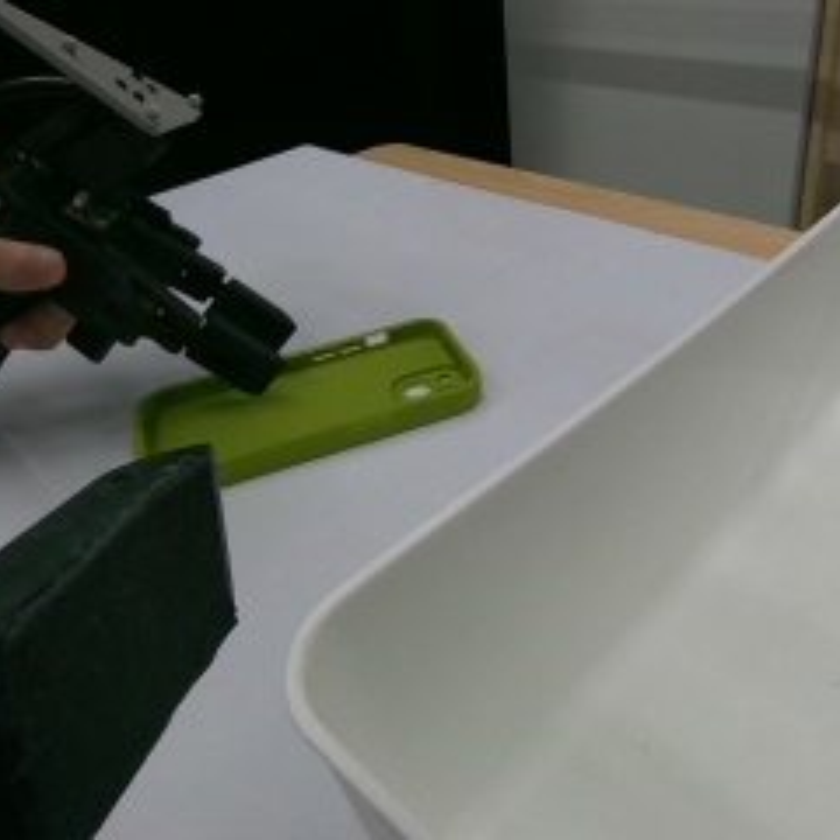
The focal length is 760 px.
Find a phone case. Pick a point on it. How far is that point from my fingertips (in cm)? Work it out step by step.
Where the fingertips would meet: pixel (587, 463), depth ~ 11.2 cm
Phone case: pixel (386, 379), depth ~ 36.8 cm
Forward = object depth - fingertip depth = 36.8 - 11.2 = 25.6 cm
Right of the fingertips ~ -7.7 cm
Down from the fingertips ~ -2.5 cm
Distance = sqrt(forward**2 + right**2 + down**2) = sqrt(25.6**2 + (-7.7)**2 + (-2.5)**2) = 26.8 cm
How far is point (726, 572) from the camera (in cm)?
25.2
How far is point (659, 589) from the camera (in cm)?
23.8
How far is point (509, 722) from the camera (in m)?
0.193
